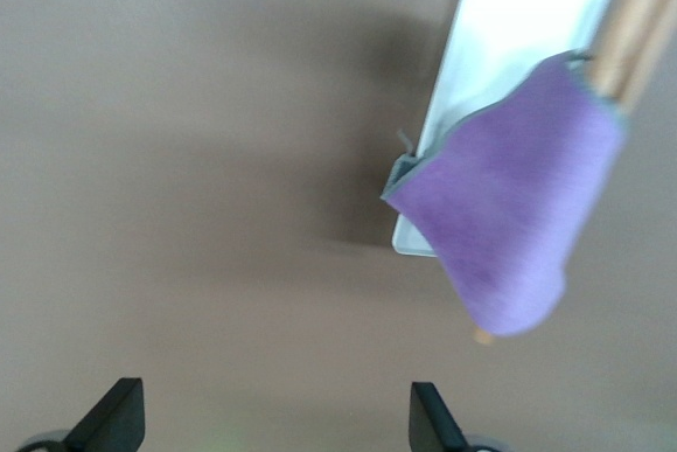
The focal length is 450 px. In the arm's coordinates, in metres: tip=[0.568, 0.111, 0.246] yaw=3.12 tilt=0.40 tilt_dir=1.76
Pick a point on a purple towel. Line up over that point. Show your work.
Purple towel: pixel (520, 220)
Spot straight below the gripper: (267, 174)
Gap right in the image: about 0.156 m
Gap up in the image: about 0.007 m (measured parallel to the ground, though from here the point appears below the landing spot)
Image right, in the arm's axes = (cos(yaw), sin(yaw)) = (cos(3.12), sin(3.12)) = (-1.000, 0.022)
Image up, in the arm's axes = (-sin(yaw), cos(yaw)) = (-0.022, -1.000)
Move = gap right * image right + gap up * image up = 0.156 * (-1.000, 0.022) + 0.007 * (-0.022, -1.000) = (-0.156, -0.004) m
Target = tip + move = (0.568, 0.111) + (-0.156, -0.004) = (0.412, 0.107) m
Length of the move = sqrt((-0.156)^2 + (-0.004)^2) = 0.156 m
Already lined up (within 0.02 m)? 0.156 >= 0.02, so no
